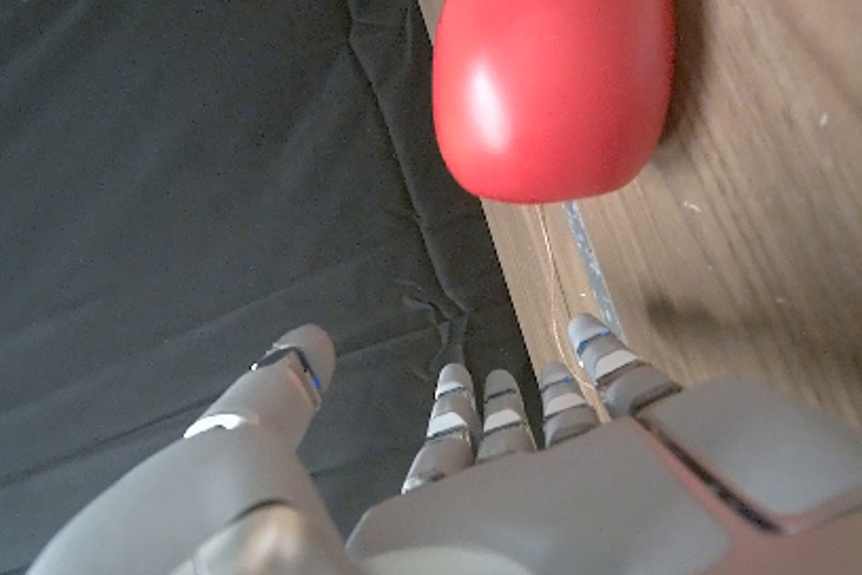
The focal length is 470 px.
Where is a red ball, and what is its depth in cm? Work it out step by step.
Pixel: (554, 68)
Endpoints: (434, 77), (670, 77)
Size in the image = 670 - 434 = 236 px
True size ≈ 6.7 cm
Depth = focal length × true size / size in the image = 470 × 6.7 / 236 = 13.3 cm
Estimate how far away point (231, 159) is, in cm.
60.8
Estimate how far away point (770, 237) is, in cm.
12.7
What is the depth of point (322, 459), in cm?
49.9
